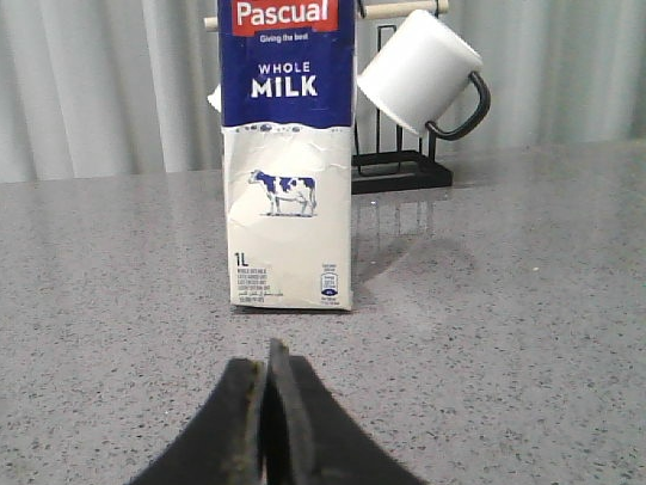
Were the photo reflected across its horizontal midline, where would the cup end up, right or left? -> right
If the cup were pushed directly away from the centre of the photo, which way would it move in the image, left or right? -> right
